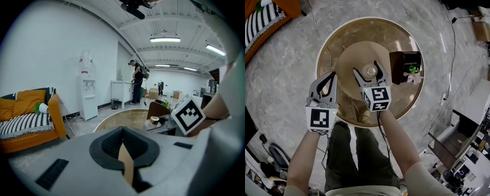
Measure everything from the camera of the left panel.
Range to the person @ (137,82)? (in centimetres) 187.7 cm.
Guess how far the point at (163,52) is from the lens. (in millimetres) 2626 mm.
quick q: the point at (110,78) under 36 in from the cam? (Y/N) N.
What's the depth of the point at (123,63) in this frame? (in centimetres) 257.0 cm.
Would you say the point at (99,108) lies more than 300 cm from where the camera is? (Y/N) N.
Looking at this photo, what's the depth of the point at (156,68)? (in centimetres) 474.8 cm.
